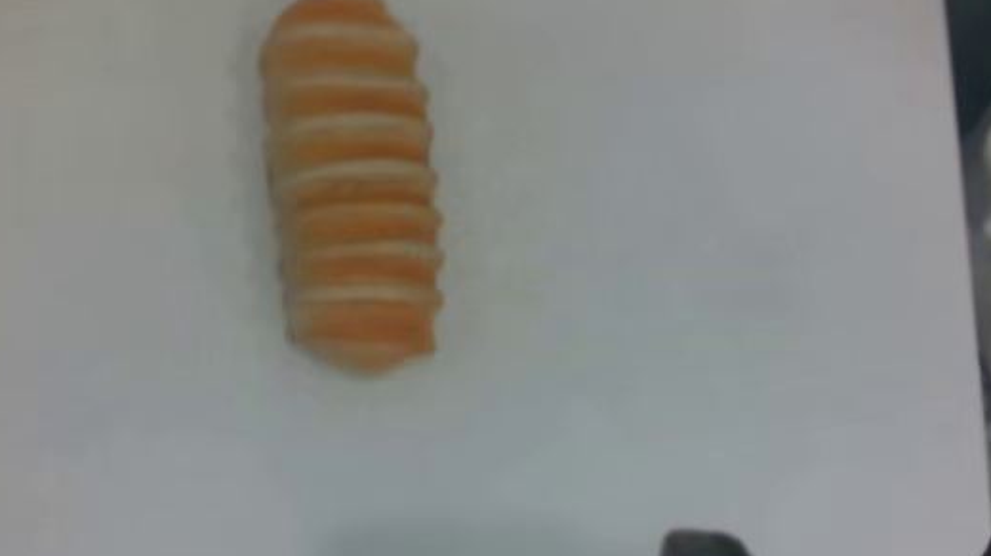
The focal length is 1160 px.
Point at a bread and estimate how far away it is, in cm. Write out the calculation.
Position in the image: (347, 147)
Edge pixels: (271, 192), (434, 171)
Apparent span = √((434 - 271)² + (192 - 171)²) = 164 px
Real span ≈ 6.0 cm
Distance = focal length × real span / apparent span = 1160 × 6.0 / 164 = 42.4 cm
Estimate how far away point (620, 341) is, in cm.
45.7
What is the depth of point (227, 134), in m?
0.454
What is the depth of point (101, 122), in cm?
44.9
